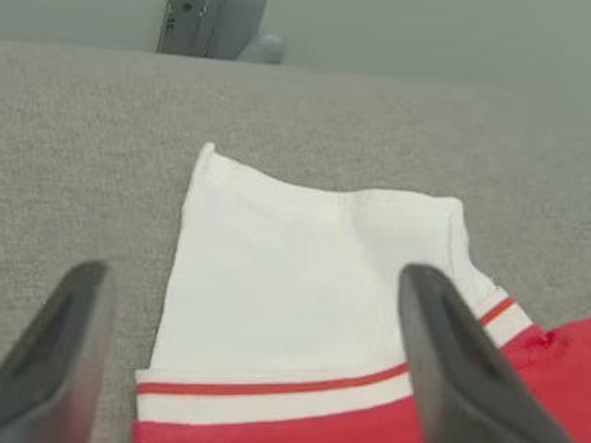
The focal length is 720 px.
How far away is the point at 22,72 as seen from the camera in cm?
32.7

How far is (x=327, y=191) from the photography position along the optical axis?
1.035 feet

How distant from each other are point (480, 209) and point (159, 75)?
0.172 metres

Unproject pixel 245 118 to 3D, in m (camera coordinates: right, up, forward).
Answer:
(-0.024, 0.050, 0.351)

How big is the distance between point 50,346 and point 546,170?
14.37 inches

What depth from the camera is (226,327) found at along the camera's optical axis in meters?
0.251

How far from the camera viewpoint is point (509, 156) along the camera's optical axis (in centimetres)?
40.7

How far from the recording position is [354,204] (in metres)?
0.311

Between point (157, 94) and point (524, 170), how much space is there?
7.85 inches

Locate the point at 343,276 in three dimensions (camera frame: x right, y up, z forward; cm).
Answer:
(1.9, -2.2, 28.5)

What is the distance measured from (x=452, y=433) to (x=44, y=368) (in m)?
0.048

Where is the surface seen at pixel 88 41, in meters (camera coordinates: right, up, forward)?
(-0.191, 0.167, 0.659)

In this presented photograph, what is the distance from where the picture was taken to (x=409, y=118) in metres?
0.403

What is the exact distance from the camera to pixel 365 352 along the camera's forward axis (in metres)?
0.263

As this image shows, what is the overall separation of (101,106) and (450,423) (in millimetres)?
272

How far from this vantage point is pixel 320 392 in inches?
9.67

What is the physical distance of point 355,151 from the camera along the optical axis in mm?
359
